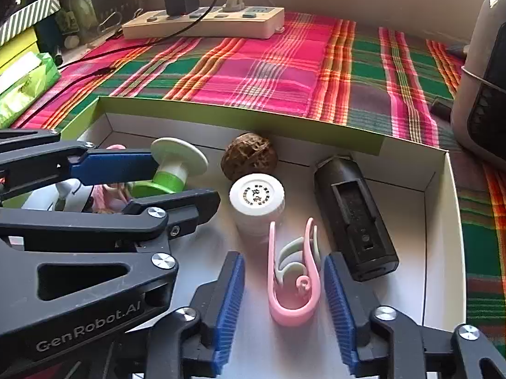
Do you know how wide the black case at <355, 219> is?
about 25 millimeters
Please estimate how far the white box at <443, 230> lies from the pink clip at <293, 281>.
about 76 millimeters
Distance of the pink clip at <293, 281> from the lens?
about 114 millimeters
